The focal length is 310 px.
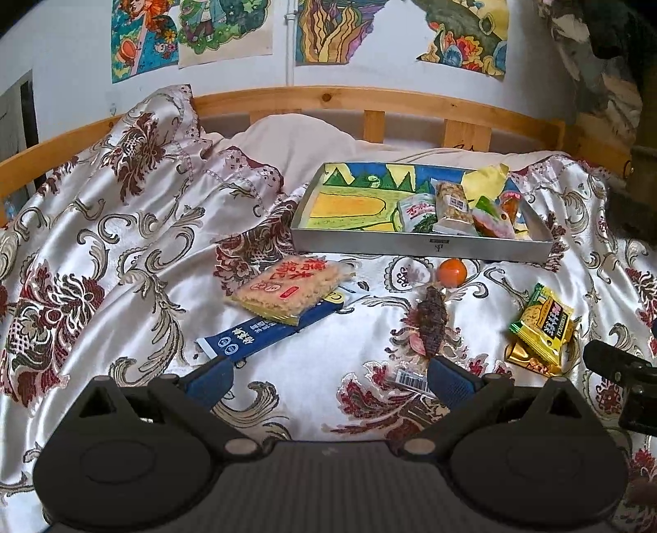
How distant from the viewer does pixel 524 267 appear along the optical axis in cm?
32.1

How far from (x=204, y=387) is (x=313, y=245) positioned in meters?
0.29

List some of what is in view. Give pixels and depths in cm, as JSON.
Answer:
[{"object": "small orange tangerine", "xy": [453, 272], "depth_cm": 32.2}, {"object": "floral satin bedspread", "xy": [123, 254], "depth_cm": 32.3}, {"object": "dark blue flat sachet", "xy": [267, 332], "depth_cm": 25.3}]

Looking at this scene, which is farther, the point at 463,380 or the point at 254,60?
the point at 254,60

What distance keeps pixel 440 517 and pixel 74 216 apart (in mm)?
400

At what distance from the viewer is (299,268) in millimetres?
320

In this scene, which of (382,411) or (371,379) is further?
(371,379)

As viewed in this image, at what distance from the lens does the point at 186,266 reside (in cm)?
28.1

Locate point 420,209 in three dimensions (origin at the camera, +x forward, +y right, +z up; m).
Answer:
(0.421, 0.130, 0.110)

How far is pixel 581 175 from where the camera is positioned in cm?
39.1

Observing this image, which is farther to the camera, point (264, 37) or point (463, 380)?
point (264, 37)

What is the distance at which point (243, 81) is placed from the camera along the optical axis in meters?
0.61

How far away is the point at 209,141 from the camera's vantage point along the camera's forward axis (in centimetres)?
51.7

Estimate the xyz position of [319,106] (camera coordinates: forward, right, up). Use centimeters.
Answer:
(59.2, -2.6, 39.7)

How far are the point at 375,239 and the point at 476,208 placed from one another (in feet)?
0.47

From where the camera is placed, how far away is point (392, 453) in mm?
59

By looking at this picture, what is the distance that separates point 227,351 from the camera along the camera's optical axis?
0.776ft

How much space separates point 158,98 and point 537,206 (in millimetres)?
727
